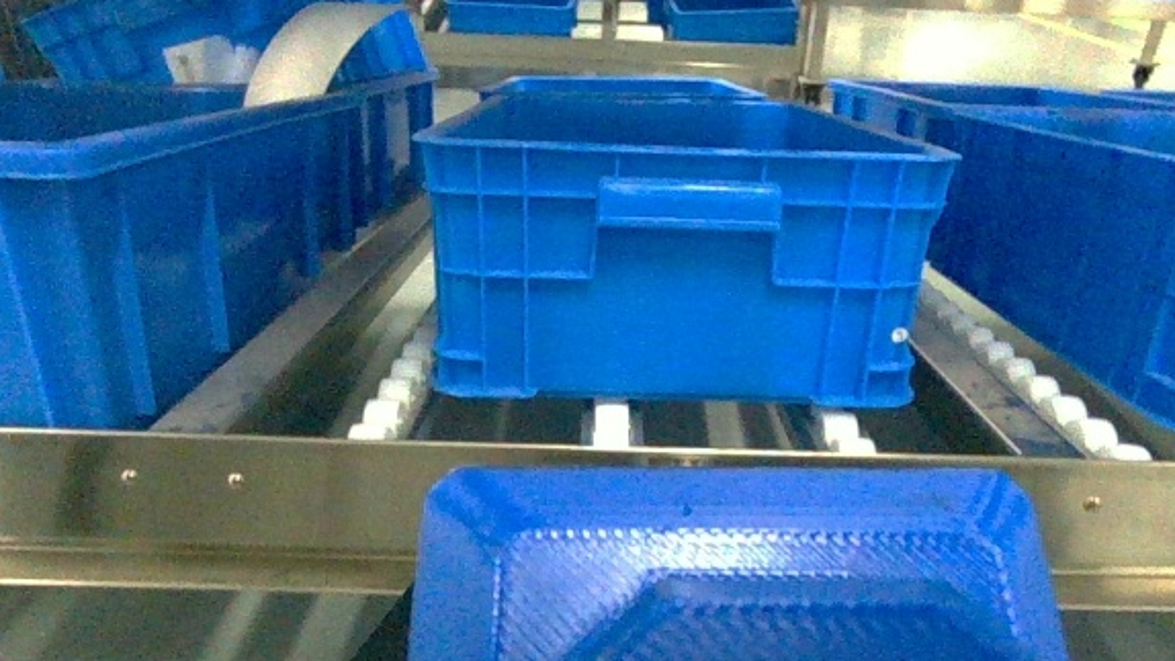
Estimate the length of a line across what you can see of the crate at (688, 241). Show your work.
True size: about 29.2 cm
Opposite edges: (432, 234), (925, 248)
Size in pixels = sqrt((925 - 432)^2 + (248 - 234)^2) = 493 px
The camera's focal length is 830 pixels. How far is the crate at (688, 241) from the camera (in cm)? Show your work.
Depth = focal length * true size / size in pixels = 830 * 29.2 / 493 = 49.2 cm
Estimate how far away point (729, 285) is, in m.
0.49
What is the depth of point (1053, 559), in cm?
47.1
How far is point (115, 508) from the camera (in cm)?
43.7
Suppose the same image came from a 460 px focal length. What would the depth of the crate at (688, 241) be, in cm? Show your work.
Depth = focal length * true size / size in pixels = 460 * 29.2 / 493 = 27.2 cm
